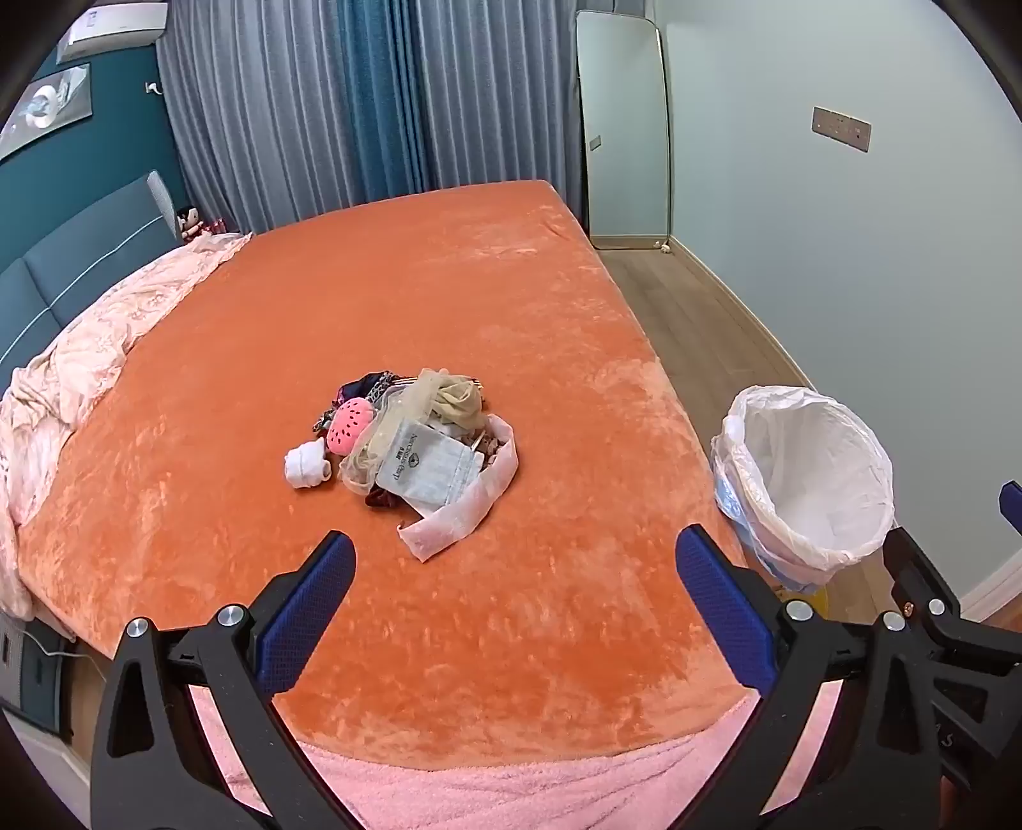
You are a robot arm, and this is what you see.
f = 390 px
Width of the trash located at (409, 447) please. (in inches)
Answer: Approximately 3 in.
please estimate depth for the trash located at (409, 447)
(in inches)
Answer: I'd estimate 15 in.
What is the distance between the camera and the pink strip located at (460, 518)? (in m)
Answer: Around 0.37 m.
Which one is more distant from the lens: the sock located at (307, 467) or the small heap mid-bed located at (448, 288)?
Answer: It's the small heap mid-bed.
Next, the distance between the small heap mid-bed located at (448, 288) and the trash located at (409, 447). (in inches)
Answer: Looks like 18 in.
